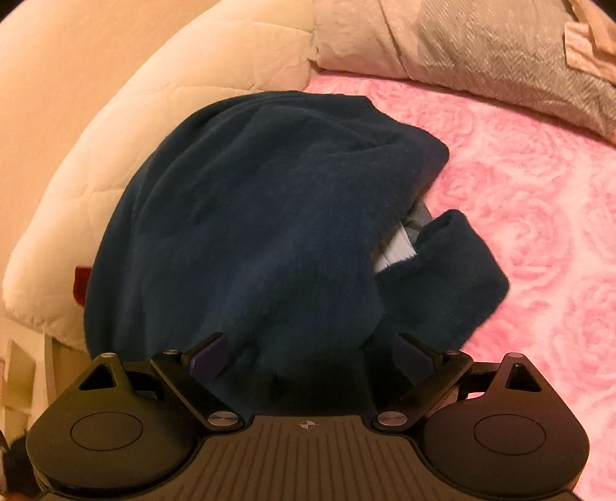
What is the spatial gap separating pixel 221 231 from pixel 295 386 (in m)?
0.161

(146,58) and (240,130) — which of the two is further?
(146,58)

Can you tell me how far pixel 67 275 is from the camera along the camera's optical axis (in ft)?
1.276

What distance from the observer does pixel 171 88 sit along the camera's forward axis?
418mm

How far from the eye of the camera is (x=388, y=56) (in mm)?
325

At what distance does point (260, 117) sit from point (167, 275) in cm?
20.8

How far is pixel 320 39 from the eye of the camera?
378mm

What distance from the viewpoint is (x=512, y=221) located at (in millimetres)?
260

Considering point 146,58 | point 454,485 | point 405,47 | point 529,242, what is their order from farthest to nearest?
point 146,58 > point 405,47 > point 529,242 > point 454,485

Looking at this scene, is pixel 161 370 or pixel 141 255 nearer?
pixel 161 370

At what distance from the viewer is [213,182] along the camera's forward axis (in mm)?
287

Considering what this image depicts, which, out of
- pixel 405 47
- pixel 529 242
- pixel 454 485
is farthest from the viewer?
pixel 405 47

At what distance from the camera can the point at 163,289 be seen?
278 mm

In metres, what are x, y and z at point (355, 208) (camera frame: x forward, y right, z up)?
(0.229, 0.038, 0.049)

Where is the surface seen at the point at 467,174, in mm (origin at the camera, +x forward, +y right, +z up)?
(308, 198, 118)

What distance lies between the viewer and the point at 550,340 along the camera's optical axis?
7.79 inches

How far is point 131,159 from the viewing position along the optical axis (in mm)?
412

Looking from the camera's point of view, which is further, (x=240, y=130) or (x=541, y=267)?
(x=240, y=130)

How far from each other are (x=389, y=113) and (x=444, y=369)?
0.417 meters

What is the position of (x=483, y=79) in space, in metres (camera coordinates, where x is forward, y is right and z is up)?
(0.254, 0.219, 0.237)

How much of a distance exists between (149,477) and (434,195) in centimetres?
36.3

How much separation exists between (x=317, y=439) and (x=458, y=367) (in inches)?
2.16

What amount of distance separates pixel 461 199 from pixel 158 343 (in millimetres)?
373
